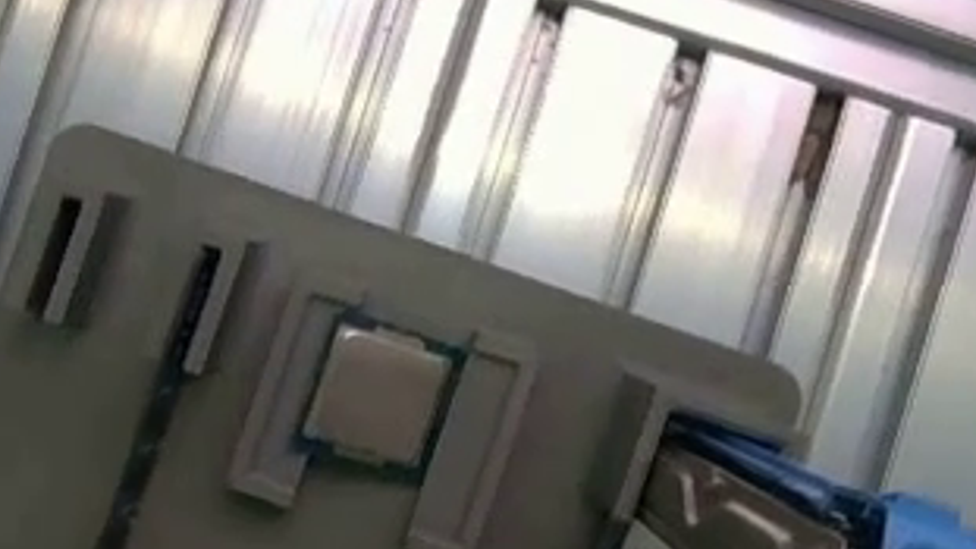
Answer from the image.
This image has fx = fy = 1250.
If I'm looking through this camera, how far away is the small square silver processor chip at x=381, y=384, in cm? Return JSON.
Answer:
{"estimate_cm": 31.6}
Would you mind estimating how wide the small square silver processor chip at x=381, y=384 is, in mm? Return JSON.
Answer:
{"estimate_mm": 32}
